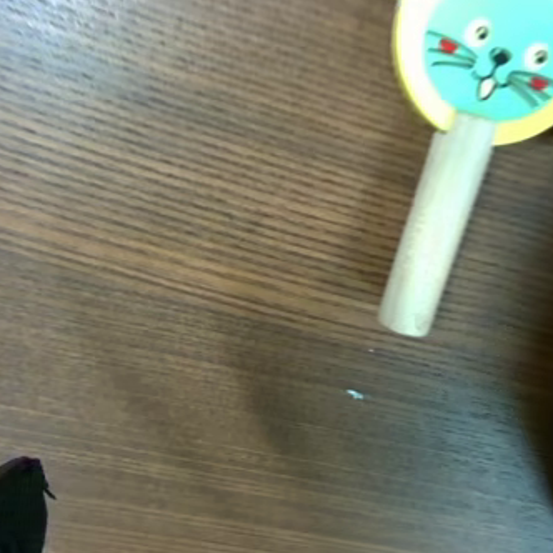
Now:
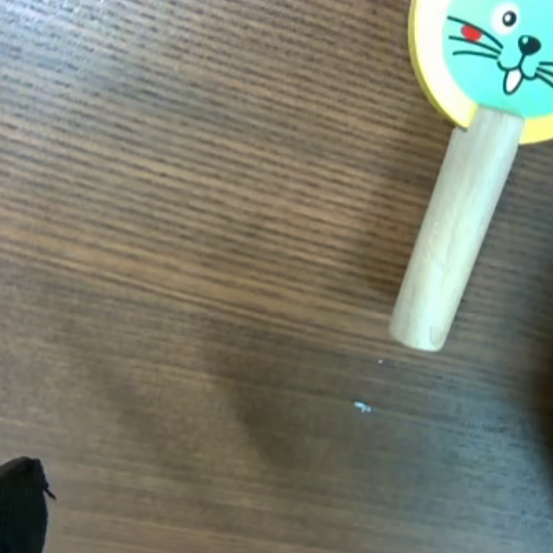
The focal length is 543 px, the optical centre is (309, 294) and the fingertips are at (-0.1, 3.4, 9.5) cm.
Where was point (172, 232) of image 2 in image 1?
[178, 228]
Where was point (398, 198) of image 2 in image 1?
[386, 197]
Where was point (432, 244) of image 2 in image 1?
[416, 238]
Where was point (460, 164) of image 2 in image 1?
[440, 164]
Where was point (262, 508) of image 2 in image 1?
[260, 494]
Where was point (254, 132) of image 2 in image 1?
[253, 136]
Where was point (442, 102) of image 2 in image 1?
[423, 108]
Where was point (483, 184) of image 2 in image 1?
[461, 183]
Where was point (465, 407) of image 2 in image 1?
[451, 394]
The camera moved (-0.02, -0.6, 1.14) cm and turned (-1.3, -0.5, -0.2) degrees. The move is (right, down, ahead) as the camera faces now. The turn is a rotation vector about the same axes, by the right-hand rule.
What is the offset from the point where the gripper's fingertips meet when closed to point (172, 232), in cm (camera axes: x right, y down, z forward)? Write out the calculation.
Same point in image 1: (178, 228)
Lens distortion: small
Without the rotation = (178, 228) rotated by (1.3, 0.5, 0.2) degrees = (183, 215)
Shift in y = 215 - 232 = -17 px
Pixels from centre = 215 - 294 = -79 px
Depth = (focal length * move down - pixels from centre * move ahead) / shift = (543 * (-0.6) - (-79) * 1.14) / (-17) = (-325.8 - (-90.06)) / (-17) = -235.74 / (-17) = 13.9 cm
Right of the camera = (x - centre x) * depth / focal length = (172 - 309) * 13.9 / 543 = -3.5 cm
Down from the camera = (y - centre y) * depth / focal length = (232 - 294) * 13.9 / 543 = -1.6 cm
Offset = (right, down, depth) - fingertips = (-3.5, -1.6, 13.9) - (-0.1, 3.4, 9.5) = (-3.4, -5.0, 4.4) cm
Would the fingertips close on that exact spot? no
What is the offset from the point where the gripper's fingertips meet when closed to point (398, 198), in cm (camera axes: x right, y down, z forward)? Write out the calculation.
Same point in image 1: (386, 197)
Lens distortion: small
Without the rotation = (386, 197) rotated by (1.3, 0.5, 0.2) degrees = (392, 184)
Shift in y = 184 - 198 = -14 px
Pixels from centre = 184 - 294 = -110 px
Depth = (focal length * move down - pixels from centre * move ahead) / shift = (543 * (-0.6) - (-110) * 1.14) / (-14) = (-325.8 - (-125.4)) / (-14) = -200.4 / (-14) = 14.3 cm
Right of the camera = (x - centre x) * depth / focal length = (398 - 309) * 14.3 / 543 = 2.3 cm
Down from the camera = (y - centre y) * depth / focal length = (198 - 294) * 14.3 / 543 = -2.5 cm
Offset = (right, down, depth) - fingertips = (2.3, -2.5, 14.3) - (-0.1, 3.4, 9.5) = (2.4, -5.9, 4.8) cm
Would the fingertips close on that exact spot? no
